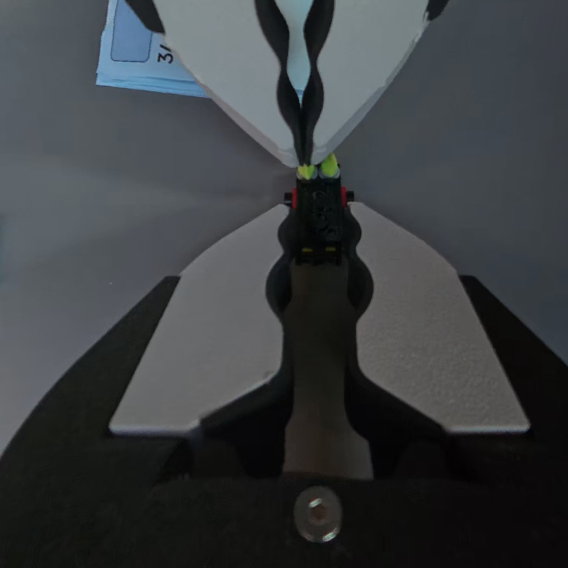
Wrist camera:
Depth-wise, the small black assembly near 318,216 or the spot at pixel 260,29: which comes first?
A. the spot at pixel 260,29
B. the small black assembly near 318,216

A

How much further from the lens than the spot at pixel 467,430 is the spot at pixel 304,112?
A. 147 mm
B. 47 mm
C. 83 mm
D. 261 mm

B

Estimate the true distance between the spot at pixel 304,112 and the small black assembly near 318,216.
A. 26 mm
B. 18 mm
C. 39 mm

C

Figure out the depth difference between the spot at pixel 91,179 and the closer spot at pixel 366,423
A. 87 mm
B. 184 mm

A

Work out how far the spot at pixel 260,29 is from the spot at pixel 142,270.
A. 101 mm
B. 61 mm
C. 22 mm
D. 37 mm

A

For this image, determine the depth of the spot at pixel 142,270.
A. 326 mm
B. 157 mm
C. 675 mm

B

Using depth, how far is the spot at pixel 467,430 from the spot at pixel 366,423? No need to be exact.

19 mm

